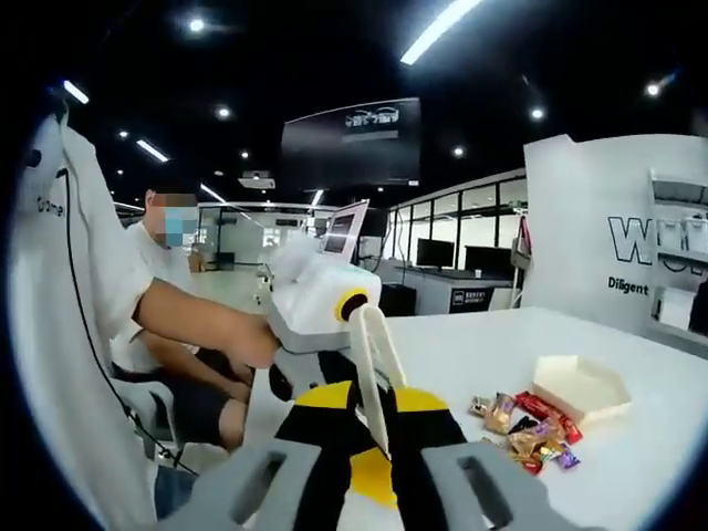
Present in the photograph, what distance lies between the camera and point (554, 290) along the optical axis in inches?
76.09

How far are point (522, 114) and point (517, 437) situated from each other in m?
3.093

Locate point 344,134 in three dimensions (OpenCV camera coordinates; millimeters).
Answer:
(-86, -539, 742)

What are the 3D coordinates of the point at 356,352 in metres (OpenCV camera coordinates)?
(-0.006, 0.042, 0.130)

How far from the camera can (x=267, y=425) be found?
20.8cm

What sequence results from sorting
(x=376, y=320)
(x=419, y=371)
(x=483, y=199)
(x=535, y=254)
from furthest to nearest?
(x=483, y=199)
(x=535, y=254)
(x=419, y=371)
(x=376, y=320)

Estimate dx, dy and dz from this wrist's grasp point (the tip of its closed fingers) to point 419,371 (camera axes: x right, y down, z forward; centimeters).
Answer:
(7.9, 10.3, 24.7)

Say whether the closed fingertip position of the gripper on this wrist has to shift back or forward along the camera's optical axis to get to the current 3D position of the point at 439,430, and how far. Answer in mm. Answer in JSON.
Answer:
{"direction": "back", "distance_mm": 64}

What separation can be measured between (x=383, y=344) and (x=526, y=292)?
2.785m

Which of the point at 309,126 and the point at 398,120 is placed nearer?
the point at 398,120

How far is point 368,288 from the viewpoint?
15.8 cm

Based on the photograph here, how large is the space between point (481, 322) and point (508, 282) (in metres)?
2.038

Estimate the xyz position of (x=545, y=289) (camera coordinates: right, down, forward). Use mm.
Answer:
(1965, 108, 2024)

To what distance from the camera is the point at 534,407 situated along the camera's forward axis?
0.718 ft

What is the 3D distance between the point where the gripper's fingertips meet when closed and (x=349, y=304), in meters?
0.051

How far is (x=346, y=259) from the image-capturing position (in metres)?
0.760

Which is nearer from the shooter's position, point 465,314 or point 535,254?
point 465,314

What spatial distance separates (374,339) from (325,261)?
0.199 ft

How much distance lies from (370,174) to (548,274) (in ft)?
7.783

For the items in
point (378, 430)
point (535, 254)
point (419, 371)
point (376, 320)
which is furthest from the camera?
point (535, 254)

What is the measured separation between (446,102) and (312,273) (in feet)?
9.320

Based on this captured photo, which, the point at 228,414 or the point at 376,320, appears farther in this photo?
the point at 228,414

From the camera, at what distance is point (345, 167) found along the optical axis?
760 mm

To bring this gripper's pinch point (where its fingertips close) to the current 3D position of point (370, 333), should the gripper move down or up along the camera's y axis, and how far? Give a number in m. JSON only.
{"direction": "up", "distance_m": 0.022}

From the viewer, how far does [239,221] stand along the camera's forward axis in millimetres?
4278

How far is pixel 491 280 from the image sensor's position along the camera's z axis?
2239 millimetres

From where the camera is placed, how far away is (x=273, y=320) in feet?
0.521
